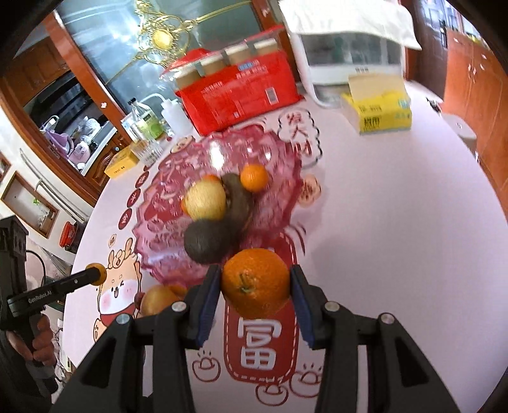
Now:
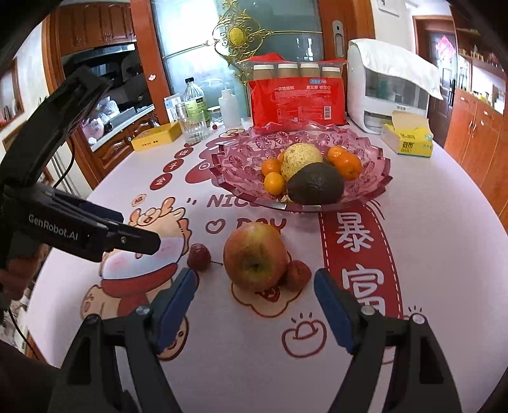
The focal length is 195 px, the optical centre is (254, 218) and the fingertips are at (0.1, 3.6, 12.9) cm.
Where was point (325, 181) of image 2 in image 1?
[206, 242]
